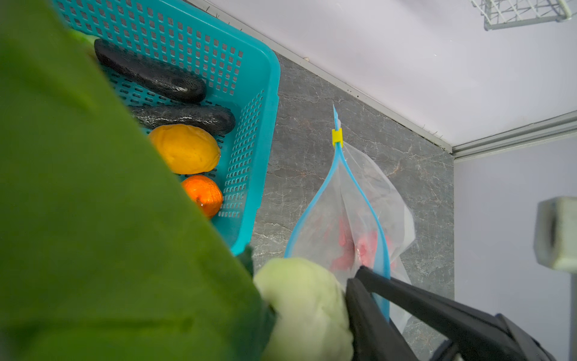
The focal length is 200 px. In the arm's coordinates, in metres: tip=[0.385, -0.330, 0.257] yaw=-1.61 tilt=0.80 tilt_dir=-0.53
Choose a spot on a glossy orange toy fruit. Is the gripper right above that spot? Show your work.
Glossy orange toy fruit: pixel (201, 188)
Where the gripper would land: (290, 295)
Error right in the picture ≈ -0.036 m
Error up in the picture ≈ 0.075 m
Picture right, in the arm's axes = (cos(yaw), sin(yaw)) = (cos(-1.61), sin(-1.61)) = (-0.039, -0.999)
Picture up, in the arm's axes = (-sin(yaw), cos(yaw)) = (0.999, -0.039)
Move = error right × picture right + error up × picture up = -0.036 × (-0.039, -0.999) + 0.075 × (0.999, -0.039) = (0.076, 0.033) m
Target = tip + move = (0.385, -0.330) + (0.076, 0.033) = (0.461, -0.297) m
Distance to move = √(0.076² + 0.033²) = 0.083 m
Lined up (within 0.02 m)? 0.083 ≥ 0.02, so no
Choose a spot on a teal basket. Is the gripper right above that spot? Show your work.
Teal basket: pixel (167, 30)
Where the gripper would land: (290, 295)
Error right in the picture ≈ -0.091 m
Error up in the picture ≈ 0.252 m
Picture right, in the arm's axes = (cos(yaw), sin(yaw)) = (cos(-1.61), sin(-1.61)) = (-0.039, -0.999)
Picture up, in the arm's axes = (-sin(yaw), cos(yaw)) = (0.999, -0.039)
Move = error right × picture right + error up × picture up = -0.091 × (-0.039, -0.999) + 0.252 × (0.999, -0.039) = (0.255, 0.081) m
Target = tip + move = (0.385, -0.330) + (0.255, 0.081) = (0.640, -0.249) m
Distance to move = √(0.255² + 0.081²) = 0.268 m
Lined up (within 0.02 m)? 0.268 ≥ 0.02, so no
